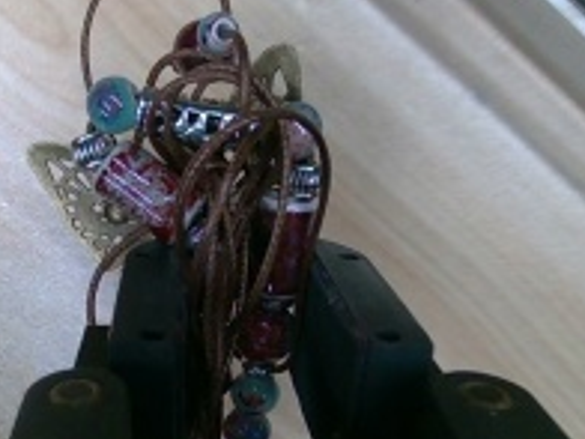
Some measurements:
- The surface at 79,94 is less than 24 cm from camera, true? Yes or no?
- yes
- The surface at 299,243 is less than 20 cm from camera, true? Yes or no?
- yes
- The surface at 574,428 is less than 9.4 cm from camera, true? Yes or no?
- no
